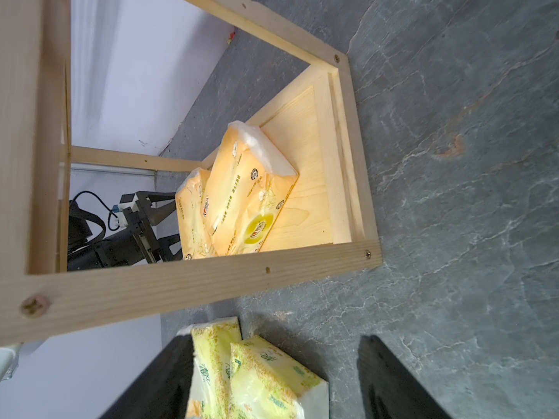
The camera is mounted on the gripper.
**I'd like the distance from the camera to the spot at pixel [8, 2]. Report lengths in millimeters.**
I'd say 94 millimeters.

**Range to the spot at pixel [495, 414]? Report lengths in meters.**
Depth: 0.161 meters.

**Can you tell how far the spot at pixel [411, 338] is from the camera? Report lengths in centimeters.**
19.8 centimeters or so.

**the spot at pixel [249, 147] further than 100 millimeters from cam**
Yes

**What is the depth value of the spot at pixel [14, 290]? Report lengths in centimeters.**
Its depth is about 8.1 centimeters.

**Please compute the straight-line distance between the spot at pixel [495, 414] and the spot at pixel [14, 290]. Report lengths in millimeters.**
That's roughly 245 millimeters.

